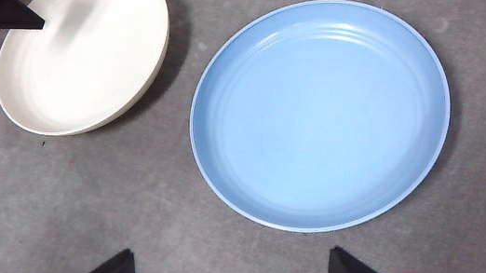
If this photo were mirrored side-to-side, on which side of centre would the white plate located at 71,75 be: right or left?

Right

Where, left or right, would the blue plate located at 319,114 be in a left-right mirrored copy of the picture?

Left

